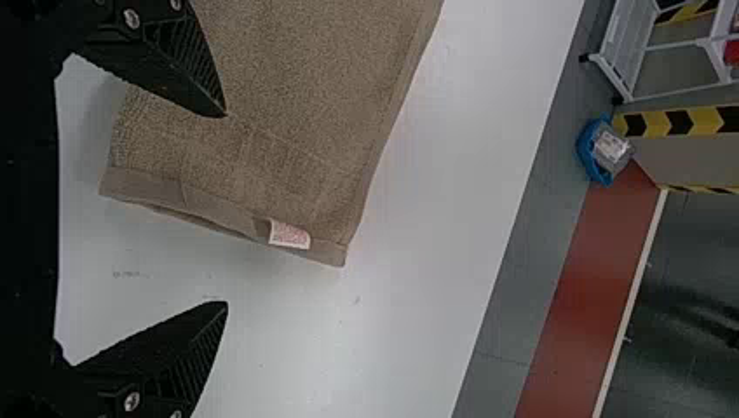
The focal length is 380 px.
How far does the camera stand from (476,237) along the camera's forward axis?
1.237ft

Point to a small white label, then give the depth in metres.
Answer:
(290, 235), 0.246 metres

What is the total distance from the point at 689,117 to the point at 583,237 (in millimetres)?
736

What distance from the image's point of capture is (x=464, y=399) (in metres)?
1.618

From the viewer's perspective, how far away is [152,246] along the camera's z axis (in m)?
0.224

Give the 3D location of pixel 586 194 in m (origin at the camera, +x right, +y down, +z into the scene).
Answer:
(1.118, -0.070, 1.990)

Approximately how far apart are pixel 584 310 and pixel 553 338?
30.0cm

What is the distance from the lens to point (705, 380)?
3405 mm

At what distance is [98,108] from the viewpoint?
20.3cm

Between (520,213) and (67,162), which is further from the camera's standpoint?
(520,213)

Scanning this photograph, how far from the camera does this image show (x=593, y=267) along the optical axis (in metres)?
2.106

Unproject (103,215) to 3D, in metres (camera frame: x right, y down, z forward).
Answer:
(-0.152, 0.004, 0.210)

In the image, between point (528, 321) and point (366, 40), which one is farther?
point (528, 321)

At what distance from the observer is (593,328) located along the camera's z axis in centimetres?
217.8

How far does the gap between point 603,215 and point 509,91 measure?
2.083 meters

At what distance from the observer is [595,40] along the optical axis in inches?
73.69

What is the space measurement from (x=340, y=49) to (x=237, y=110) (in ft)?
0.279

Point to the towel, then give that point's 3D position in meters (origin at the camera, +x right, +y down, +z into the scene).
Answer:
(279,112), at (-0.062, -0.062, 0.245)
